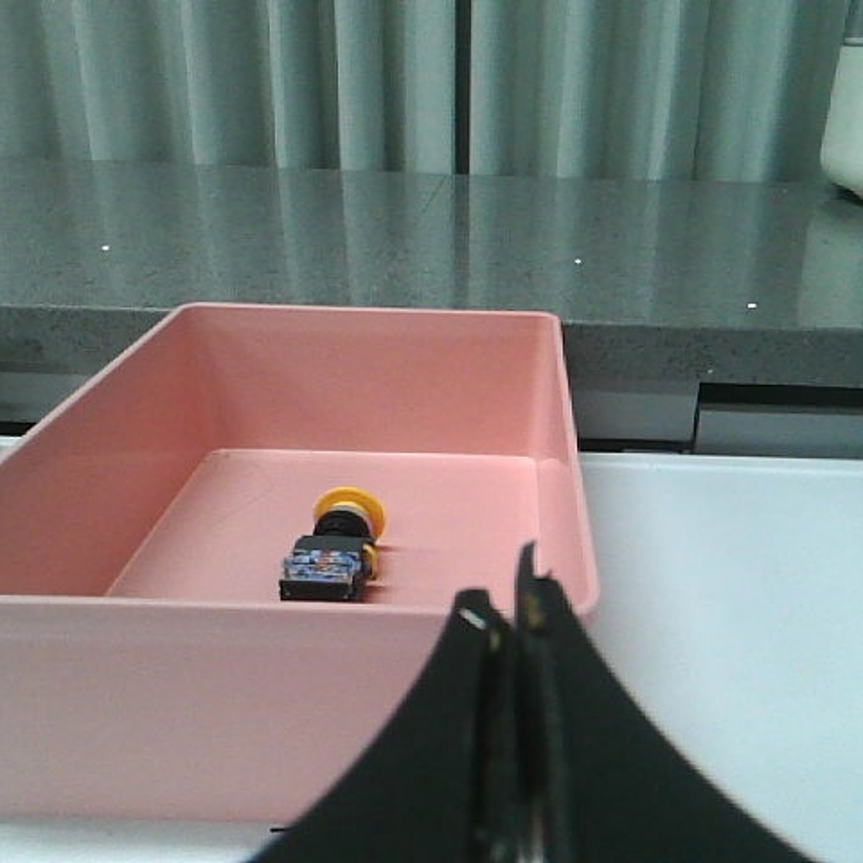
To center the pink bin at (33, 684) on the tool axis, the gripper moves 15.6 centimetres left and 11.6 centimetres down.
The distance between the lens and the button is 43.1 centimetres.
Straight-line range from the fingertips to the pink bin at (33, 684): 24.2 centimetres.
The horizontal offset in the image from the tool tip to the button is 8.3 centimetres left.
